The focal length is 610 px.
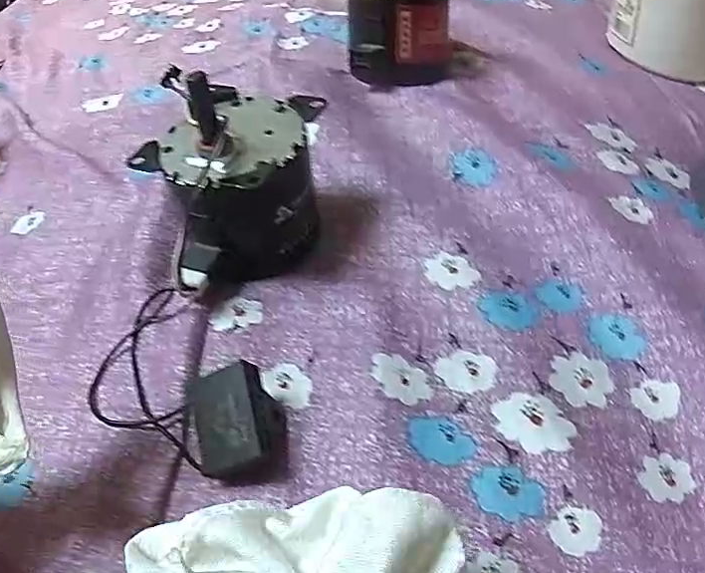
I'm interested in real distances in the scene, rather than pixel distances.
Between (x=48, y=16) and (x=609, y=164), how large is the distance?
1.855 ft

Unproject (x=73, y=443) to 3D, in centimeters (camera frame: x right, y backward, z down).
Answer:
(-10.1, -19.9, 5.3)

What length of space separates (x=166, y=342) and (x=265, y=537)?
0.12m

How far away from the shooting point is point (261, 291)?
24.4 cm

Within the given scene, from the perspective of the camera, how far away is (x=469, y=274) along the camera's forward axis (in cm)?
24.2

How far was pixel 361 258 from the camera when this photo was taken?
25.3cm

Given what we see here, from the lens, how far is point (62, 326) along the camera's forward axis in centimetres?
23.9

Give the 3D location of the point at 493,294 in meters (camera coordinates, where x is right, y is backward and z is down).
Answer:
(0.054, -0.234, 0.002)

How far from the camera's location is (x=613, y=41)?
39.4 cm

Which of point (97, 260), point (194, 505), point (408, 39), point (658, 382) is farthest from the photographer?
point (408, 39)

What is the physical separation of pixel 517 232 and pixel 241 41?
265 mm

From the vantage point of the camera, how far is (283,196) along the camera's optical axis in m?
0.23

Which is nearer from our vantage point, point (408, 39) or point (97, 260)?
point (97, 260)

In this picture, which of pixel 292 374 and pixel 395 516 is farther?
pixel 292 374

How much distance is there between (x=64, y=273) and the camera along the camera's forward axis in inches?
10.30

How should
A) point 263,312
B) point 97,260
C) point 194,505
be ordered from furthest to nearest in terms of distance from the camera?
point 97,260, point 263,312, point 194,505

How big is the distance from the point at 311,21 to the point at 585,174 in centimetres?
24.6

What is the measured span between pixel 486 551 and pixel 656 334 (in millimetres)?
112

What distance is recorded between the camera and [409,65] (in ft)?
1.10

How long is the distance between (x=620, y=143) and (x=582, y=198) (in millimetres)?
68

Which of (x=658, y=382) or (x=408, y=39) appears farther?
(x=408, y=39)

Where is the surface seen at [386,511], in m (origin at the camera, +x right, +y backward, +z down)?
(0.007, -0.116, 0.045)

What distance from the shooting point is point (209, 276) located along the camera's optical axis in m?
0.24
